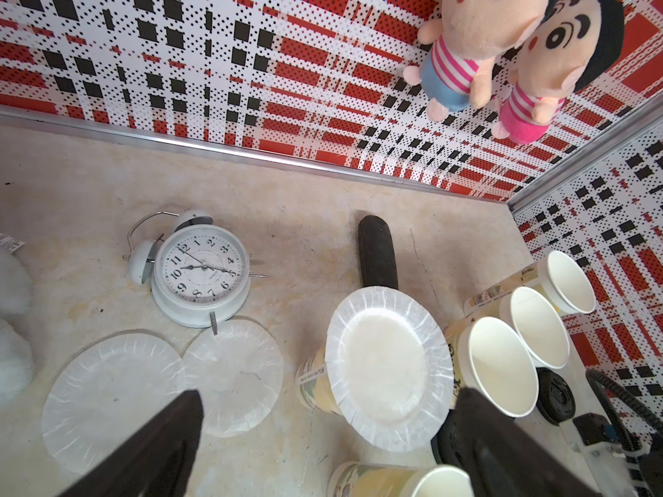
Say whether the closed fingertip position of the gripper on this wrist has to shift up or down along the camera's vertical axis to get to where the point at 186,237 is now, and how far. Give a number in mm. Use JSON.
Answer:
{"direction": "up", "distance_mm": 63}

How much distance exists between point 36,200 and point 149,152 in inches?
5.70

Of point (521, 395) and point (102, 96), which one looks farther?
point (102, 96)

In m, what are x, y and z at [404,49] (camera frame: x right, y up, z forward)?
(0.109, 0.280, 0.419)

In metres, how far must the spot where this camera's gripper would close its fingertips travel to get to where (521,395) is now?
0.282

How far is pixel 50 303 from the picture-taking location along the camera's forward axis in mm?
298

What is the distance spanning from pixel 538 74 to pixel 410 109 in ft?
0.645

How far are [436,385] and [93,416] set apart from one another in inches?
12.78

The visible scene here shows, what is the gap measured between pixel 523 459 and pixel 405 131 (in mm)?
576

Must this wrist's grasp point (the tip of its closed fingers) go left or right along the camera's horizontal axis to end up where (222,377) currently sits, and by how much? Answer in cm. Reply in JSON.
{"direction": "left", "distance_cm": 12.8}

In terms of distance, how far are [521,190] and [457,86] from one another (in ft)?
1.793

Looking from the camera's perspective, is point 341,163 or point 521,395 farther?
point 341,163

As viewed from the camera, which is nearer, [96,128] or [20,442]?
[20,442]

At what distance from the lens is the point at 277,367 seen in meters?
0.351

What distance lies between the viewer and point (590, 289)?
0.410m

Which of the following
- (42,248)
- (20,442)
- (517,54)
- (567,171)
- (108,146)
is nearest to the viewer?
(20,442)

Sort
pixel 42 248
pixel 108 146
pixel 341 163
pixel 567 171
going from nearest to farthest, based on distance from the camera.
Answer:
pixel 42 248 → pixel 108 146 → pixel 341 163 → pixel 567 171

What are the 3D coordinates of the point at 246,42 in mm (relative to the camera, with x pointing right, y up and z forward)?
(-116, 264, 377)

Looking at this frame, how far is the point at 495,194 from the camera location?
767mm

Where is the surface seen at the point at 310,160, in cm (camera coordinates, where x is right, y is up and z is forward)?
(-4.2, 17.2, 57.8)

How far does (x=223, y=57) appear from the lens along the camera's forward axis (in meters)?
0.390

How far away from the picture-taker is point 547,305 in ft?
1.157

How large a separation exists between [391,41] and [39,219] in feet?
1.659

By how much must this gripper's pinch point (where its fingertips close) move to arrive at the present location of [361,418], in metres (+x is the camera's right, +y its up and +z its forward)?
(0.022, -0.064, 0.106)

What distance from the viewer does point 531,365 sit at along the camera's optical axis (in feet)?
0.974

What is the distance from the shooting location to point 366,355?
0.229 m

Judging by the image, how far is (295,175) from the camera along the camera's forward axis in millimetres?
513
